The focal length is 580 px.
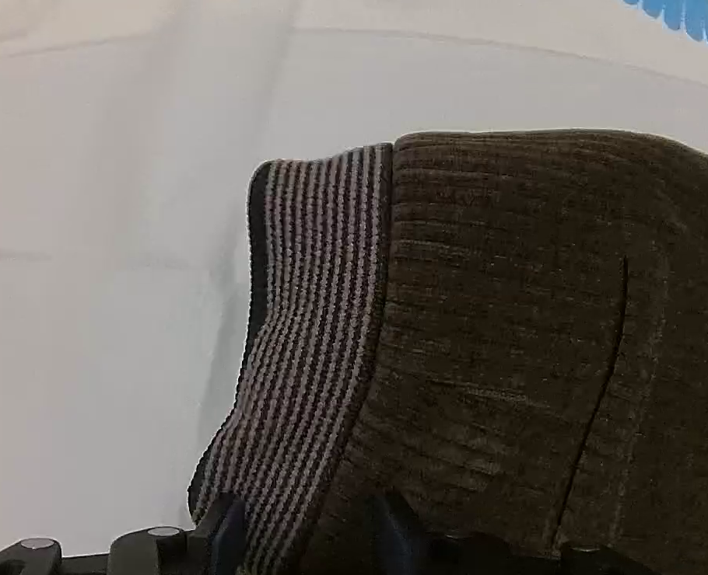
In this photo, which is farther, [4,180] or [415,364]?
[4,180]

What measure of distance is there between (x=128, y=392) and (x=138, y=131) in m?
0.121

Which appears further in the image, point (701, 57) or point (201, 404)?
point (701, 57)

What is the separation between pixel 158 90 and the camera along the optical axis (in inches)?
10.07

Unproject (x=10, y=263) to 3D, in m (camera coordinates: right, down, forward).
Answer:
(-0.150, -0.015, 0.224)

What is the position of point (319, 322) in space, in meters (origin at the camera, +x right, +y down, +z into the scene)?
(-0.009, 0.009, 0.146)

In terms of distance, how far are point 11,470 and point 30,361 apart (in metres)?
0.045

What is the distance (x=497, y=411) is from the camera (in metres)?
0.142

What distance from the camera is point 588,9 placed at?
274 millimetres

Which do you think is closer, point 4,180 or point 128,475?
point 128,475

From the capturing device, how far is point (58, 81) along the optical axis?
265 millimetres

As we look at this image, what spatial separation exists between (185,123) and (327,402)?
163mm

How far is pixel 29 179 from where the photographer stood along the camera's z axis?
241 millimetres

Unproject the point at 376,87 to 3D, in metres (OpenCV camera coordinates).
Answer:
(0.011, -0.090, 0.250)

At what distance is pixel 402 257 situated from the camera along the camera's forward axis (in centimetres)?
14.6

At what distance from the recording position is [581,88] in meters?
0.250

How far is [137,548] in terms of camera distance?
0.291 ft

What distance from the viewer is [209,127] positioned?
0.245 metres

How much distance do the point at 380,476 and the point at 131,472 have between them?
0.102 metres

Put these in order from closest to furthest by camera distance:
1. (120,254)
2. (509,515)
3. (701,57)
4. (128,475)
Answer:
(509,515) → (128,475) → (120,254) → (701,57)

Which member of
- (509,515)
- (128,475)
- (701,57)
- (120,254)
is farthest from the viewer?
(701,57)

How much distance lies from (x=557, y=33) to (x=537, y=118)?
0.065 meters
